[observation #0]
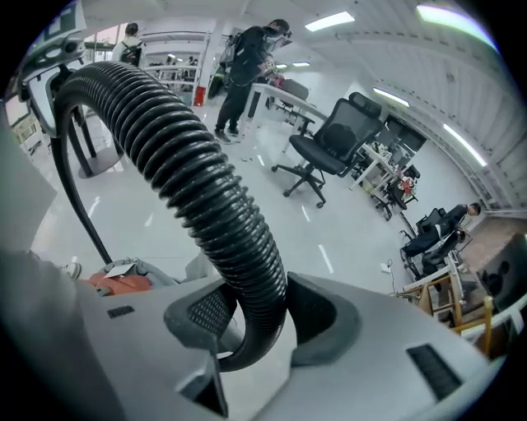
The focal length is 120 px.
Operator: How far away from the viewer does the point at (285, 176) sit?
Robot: 1.37 m
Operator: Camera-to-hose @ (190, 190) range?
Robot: 0.05 m
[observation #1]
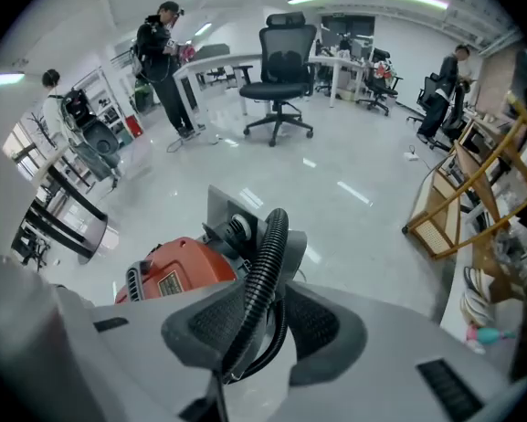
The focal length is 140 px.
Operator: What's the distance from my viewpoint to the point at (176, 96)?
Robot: 1.13 m
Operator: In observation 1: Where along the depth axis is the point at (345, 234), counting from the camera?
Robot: 0.63 m
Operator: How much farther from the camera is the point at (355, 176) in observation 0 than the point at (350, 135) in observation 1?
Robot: 1.40 m
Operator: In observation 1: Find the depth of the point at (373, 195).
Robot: 0.75 m
